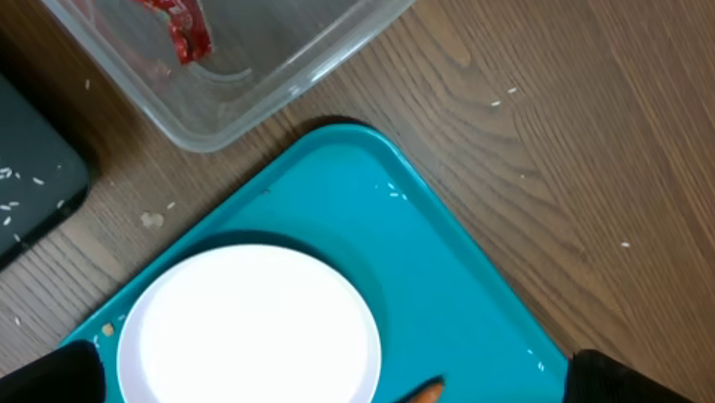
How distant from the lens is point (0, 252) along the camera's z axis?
0.32 metres

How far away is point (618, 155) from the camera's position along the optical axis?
37.8 cm

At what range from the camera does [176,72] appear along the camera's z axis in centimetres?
30.4

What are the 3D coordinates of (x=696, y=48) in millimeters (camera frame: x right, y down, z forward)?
(251, -114, 366)

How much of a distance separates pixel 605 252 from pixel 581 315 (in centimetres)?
5.6

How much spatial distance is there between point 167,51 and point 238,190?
98 mm

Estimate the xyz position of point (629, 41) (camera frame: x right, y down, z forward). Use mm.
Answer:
(196, -116, 356)

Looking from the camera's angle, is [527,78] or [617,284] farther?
[617,284]

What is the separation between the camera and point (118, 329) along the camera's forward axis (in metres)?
0.34

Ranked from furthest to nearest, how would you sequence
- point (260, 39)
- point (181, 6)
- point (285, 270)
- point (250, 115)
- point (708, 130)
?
point (708, 130) → point (285, 270) → point (260, 39) → point (181, 6) → point (250, 115)

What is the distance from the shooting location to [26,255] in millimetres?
321

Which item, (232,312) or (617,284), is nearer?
(232,312)

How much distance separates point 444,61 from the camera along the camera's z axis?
337 millimetres

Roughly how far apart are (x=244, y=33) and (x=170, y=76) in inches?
2.14

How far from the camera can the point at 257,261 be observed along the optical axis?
0.34 metres

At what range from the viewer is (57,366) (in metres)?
0.08

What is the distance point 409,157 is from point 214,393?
228 millimetres

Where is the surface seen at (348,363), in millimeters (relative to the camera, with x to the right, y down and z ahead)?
(-7, 122, 367)

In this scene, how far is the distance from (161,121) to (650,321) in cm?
41.9

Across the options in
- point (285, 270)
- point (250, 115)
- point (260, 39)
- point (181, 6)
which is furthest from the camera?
point (285, 270)

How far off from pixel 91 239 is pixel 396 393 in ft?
0.85

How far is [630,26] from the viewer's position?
1.159 ft

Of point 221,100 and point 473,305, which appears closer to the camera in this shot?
point 221,100
